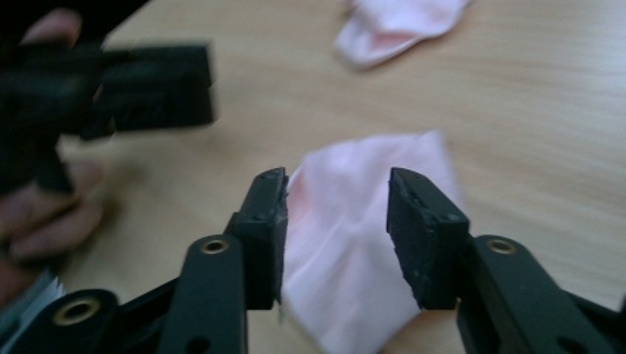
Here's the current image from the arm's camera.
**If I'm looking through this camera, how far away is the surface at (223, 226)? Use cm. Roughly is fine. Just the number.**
18

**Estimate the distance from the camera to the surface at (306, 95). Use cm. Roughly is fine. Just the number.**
23

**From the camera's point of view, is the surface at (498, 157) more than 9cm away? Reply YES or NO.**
YES.

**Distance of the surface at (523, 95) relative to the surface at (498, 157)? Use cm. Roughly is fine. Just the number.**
5

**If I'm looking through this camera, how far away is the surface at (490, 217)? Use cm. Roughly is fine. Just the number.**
14

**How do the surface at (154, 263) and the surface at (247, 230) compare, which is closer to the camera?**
surface at (247, 230)

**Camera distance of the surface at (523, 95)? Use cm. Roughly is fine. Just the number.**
18

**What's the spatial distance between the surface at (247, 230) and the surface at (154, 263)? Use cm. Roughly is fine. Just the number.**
14

